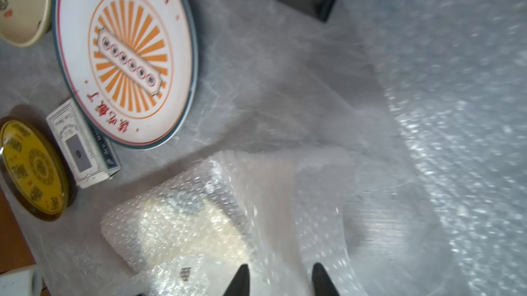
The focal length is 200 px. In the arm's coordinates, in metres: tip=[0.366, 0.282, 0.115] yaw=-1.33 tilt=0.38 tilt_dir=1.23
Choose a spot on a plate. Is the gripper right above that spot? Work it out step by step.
Plate: pixel (126, 39)
Where the gripper would land: (317, 189)
Gap right in the image ≈ -0.204 m
Gap up in the image ≈ 0.133 m
Image right, in the arm's axes = (cos(yaw), sin(yaw)) = (cos(-1.33), sin(-1.33)) = (0.238, -0.971)
Image up, in the arm's axes = (-sin(yaw), cos(yaw)) = (0.971, 0.238)
Move = gap right × image right + gap up × image up = -0.204 × (0.238, -0.971) + 0.133 × (0.971, 0.238) = (0.081, 0.230) m
Target = tip + move = (0.366, 0.282) + (0.081, 0.230) = (0.447, 0.512) m
Distance to move = √(0.081² + 0.230²) = 0.244 m
Lined up (within 0.02 m)? 0.244 ≥ 0.02, so no
